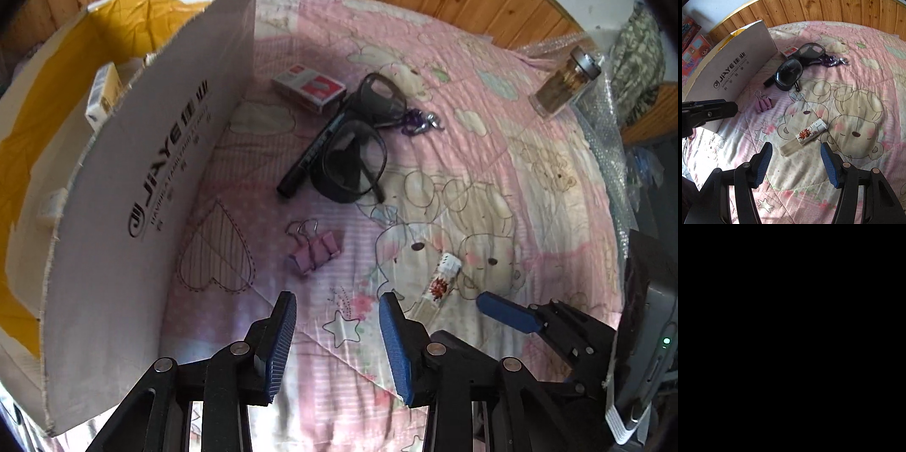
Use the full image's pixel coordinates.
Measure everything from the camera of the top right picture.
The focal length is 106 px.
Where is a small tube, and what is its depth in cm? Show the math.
Pixel: (805, 138)
Opposite edges: (798, 141), (824, 122)
Size in pixels = sqrt((824 - 798)**2 + (141 - 122)**2) = 32 px
True size ~ 4.7 cm
Distance from the camera = focal length * true size / size in pixels = 106 * 4.7 / 32 = 15.6 cm
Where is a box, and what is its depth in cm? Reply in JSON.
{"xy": [730, 68], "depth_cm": 18.8}
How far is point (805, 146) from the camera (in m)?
0.153
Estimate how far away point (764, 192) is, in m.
0.135
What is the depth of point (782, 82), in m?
0.202
